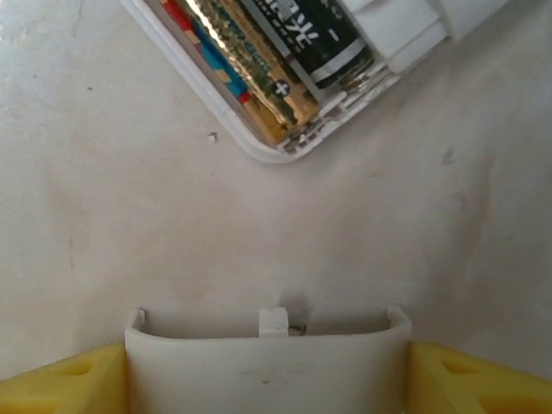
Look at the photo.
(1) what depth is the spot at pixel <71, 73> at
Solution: The depth is 0.081 m.
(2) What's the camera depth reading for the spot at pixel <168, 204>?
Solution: I'd say 0.089 m.
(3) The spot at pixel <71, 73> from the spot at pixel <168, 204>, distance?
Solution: It comes to 0.029 m.
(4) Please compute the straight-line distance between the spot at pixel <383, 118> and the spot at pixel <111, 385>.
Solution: Best guess: 0.068 m.
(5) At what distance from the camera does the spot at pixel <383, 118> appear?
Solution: Around 0.089 m.
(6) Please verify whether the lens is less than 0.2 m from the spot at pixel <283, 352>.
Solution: Yes
